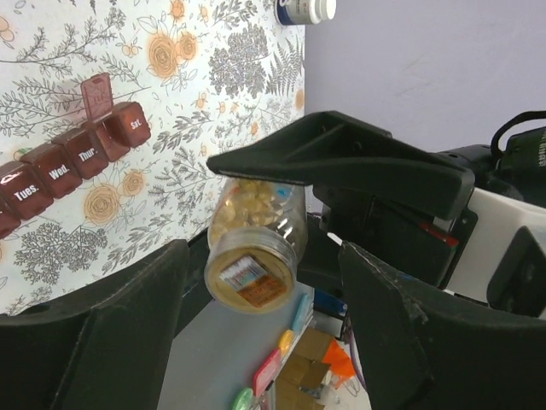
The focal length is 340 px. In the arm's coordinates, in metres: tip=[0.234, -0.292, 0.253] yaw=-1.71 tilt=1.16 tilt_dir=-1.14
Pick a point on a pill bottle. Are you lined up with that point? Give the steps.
Pill bottle: pixel (258, 224)
Spot straight below the gripper: (263, 248)
Error right in the image ≈ 0.001 m
Error up in the image ≈ 0.011 m
Image right, in the arm's axes = (cos(yaw), sin(yaw)) = (cos(-1.71), sin(-1.71)) = (-0.139, -0.990)
Image up, in the arm's axes = (-sin(yaw), cos(yaw)) = (0.990, -0.139)
Move = error right · image right + error up · image up = 0.001 · (-0.139, -0.990) + 0.011 · (0.990, -0.139) = (0.011, -0.003) m
Target = tip + move = (0.234, -0.292) + (0.011, -0.003) = (0.245, -0.295) m
Distance to move = √(0.011² + (-0.003)²) = 0.011 m
Lined up (within 0.02 m)? 0.011 < 0.02, so yes
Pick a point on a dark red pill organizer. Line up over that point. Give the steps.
Dark red pill organizer: pixel (54, 168)
Spot straight below the gripper: (263, 248)
Error right in the image ≈ 0.034 m (measured in the arm's xy plane; from this camera angle, the point appears left of the landing spot)
Error up in the image ≈ 0.006 m
Image right, in the arm's axes = (cos(yaw), sin(yaw)) = (cos(-1.71), sin(-1.71)) = (-0.139, -0.990)
Image up, in the arm's axes = (-sin(yaw), cos(yaw)) = (0.990, -0.139)
Move = error right · image right + error up · image up = 0.034 · (-0.139, -0.990) + 0.006 · (0.990, -0.139) = (0.001, -0.034) m
Target = tip + move = (0.234, -0.292) + (0.001, -0.034) = (0.235, -0.326) m
Distance to move = √(0.001² + (-0.034)²) = 0.034 m
Lined up before moving (within 0.02 m)? 0.034 ≥ 0.02, so no
